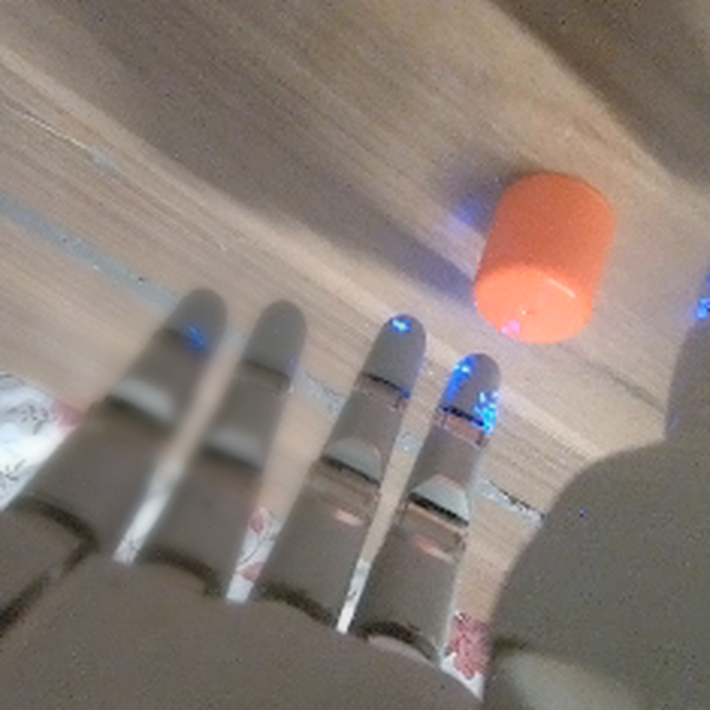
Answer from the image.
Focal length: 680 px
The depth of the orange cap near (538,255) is 14 centimetres.
